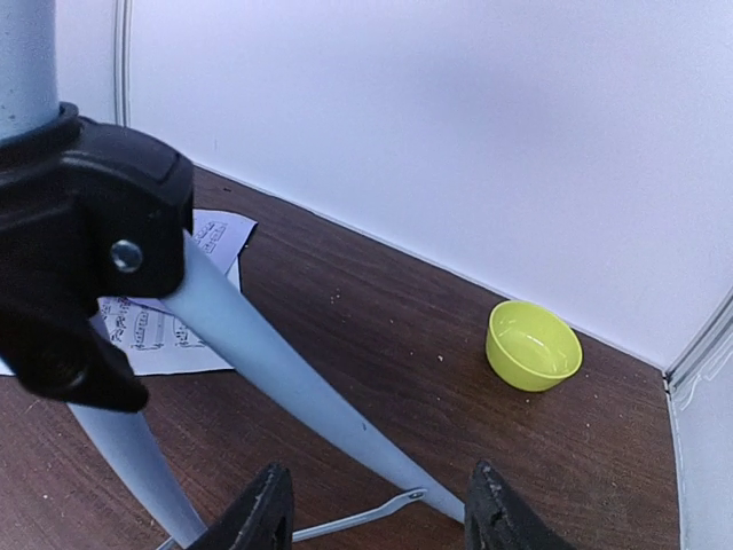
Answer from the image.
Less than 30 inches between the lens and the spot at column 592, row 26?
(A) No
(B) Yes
B
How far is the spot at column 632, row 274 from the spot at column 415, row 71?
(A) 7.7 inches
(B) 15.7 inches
B
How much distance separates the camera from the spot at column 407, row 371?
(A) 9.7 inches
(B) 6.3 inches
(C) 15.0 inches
C
